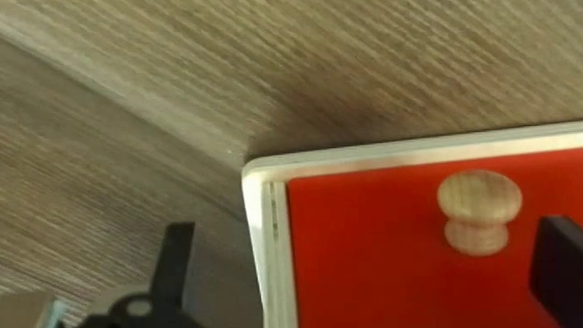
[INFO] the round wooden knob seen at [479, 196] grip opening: 0.022 metres
